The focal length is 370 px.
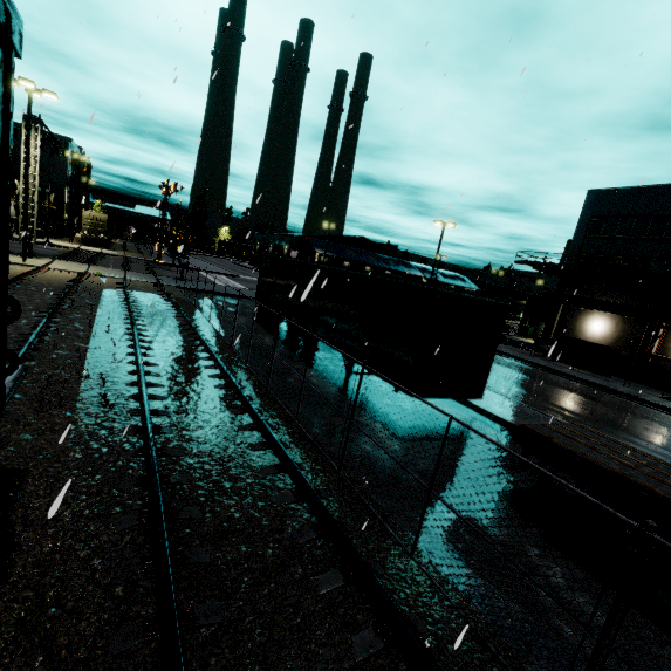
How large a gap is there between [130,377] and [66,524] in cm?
490

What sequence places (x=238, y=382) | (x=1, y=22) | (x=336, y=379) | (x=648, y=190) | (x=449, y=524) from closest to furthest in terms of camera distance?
(x=1, y=22), (x=449, y=524), (x=238, y=382), (x=336, y=379), (x=648, y=190)

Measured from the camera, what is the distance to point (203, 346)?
12576mm

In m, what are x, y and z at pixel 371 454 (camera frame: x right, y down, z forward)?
(0.79, 2.65, 8.22)

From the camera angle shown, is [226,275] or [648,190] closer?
[648,190]

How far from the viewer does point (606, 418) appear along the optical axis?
15.5 metres

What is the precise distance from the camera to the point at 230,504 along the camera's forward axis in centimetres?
518

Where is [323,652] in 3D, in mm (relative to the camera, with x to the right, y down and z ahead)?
(-117, 2989, 3443)

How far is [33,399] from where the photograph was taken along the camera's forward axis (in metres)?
6.89

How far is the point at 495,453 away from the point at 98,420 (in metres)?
9.38

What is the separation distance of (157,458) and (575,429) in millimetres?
8360

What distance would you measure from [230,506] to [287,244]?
72.1 meters

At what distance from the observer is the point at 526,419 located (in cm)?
1211

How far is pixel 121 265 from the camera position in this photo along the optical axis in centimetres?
3394

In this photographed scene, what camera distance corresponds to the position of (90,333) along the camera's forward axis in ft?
39.2

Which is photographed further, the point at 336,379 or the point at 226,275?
the point at 226,275

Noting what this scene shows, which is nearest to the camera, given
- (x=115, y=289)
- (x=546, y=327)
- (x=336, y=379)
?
(x=336, y=379)

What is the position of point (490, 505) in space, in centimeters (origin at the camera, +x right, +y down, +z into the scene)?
(308, 341, 744)

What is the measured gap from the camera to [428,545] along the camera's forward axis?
213 inches

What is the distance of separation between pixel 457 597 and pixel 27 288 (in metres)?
19.2

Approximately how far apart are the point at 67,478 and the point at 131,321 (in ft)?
31.5

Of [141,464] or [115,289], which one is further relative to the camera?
[115,289]

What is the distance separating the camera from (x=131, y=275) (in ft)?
89.0
